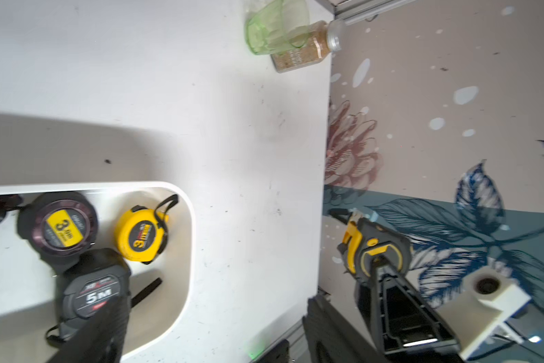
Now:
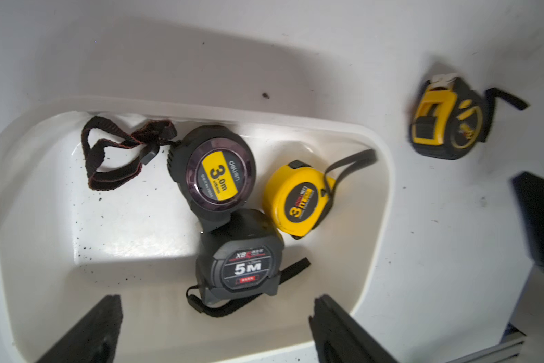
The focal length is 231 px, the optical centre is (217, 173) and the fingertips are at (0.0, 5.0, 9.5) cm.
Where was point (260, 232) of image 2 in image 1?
[106, 264]
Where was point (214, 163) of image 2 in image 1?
[59, 219]
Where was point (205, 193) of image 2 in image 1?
[52, 243]
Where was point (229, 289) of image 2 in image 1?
[83, 317]
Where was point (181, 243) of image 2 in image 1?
[39, 291]
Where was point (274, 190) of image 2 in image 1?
[119, 230]
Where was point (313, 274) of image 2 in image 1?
[164, 289]
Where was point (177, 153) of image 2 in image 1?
[24, 216]
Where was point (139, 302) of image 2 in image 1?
out of view
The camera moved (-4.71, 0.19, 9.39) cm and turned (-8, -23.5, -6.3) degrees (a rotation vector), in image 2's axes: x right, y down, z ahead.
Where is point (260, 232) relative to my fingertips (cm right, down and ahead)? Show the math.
Same point in image 1: (106, 264)
Lens distortion: small
Corrected for the turn = (106, 264) rotated by (8, 23.5, 6.3) degrees = (204, 215)
Shift in x = 204 - 260 = -56 px
Pixels from centre = 204 - 217 = -13 px
Depth = (focal length * move right - pixels from centre * move ahead) / shift = (231 * (-4.71) - (-13) * 9.39) / (-56) = (-1088.01 - (-122.07)) / (-56) = -965.94 / (-56) = 17.2 cm
Right of the camera ~ 3.2 cm
Down from the camera ~ 4.1 cm
From the fingertips = (right, down, depth) - fingertips = (3.2, 4.1, 17.2) - (0.0, 5.0, 9.5) = (3.2, -0.9, 7.7) cm
If I closed now, would that point be between the fingertips? no
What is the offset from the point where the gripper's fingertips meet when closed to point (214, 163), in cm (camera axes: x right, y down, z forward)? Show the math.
Same point in image 1: (59, 219)
Lens distortion: small
Corrected for the turn = (59, 219) rotated by (8, 23.5, 6.3) degrees = (172, 171)
Shift in x = 172 - 214 = -42 px
Pixels from centre = 172 - 217 = -45 px
Depth = (focal length * move right - pixels from centre * move ahead) / shift = (231 * (-4.71) - (-45) * 9.39) / (-42) = (-1088.01 - (-422.55)) / (-42) = -665.46 / (-42) = 15.8 cm
Right of the camera = (x - centre x) * depth / focal length = (214 - 217) * 15.8 / 231 = -0.2 cm
Down from the camera = (y - centre y) * depth / focal length = (163 - 173) * 15.8 / 231 = -0.7 cm
From the fingertips = (right, down, depth) - fingertips = (-0.2, -0.7, 15.8) - (0.0, 5.0, 9.5) = (-0.2, -5.7, 6.3) cm
If I closed now, would that point be between the fingertips? no
